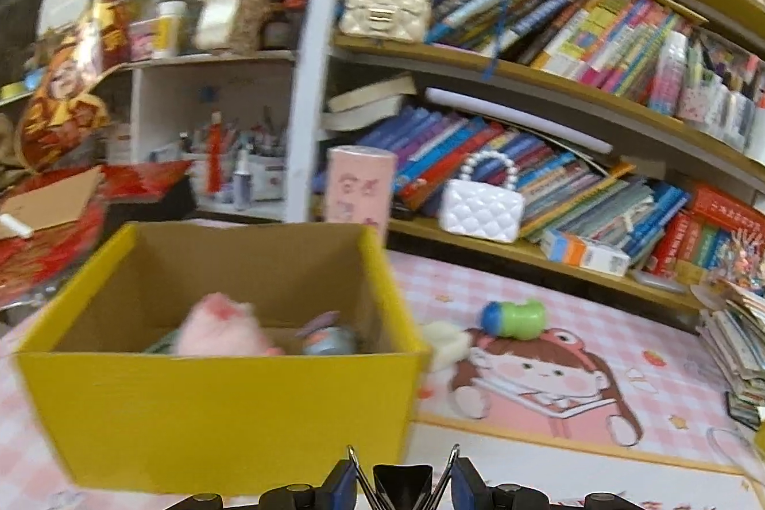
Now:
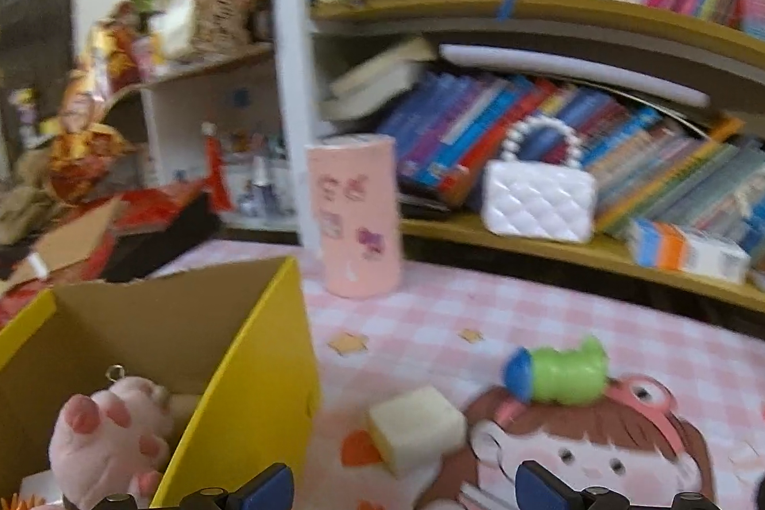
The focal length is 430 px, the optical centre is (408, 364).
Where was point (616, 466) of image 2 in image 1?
[557, 372]
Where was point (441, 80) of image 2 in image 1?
[417, 111]
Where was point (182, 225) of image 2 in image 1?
[171, 201]
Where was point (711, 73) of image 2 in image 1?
[617, 128]
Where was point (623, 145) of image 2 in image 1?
[545, 176]
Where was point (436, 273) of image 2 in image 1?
[403, 258]
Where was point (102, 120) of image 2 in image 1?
[90, 91]
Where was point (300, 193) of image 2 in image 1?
[292, 186]
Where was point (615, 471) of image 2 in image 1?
[558, 375]
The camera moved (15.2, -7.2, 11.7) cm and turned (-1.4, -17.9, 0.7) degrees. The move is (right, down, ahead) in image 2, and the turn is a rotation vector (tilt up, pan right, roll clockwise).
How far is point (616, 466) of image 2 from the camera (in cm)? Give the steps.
In image 1: (557, 372)
Lens distortion: too large to triangulate
Depth ≈ 25.8 cm
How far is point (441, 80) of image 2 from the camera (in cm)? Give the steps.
In image 1: (417, 111)
Lens distortion: too large to triangulate
Depth ≈ 44.8 cm
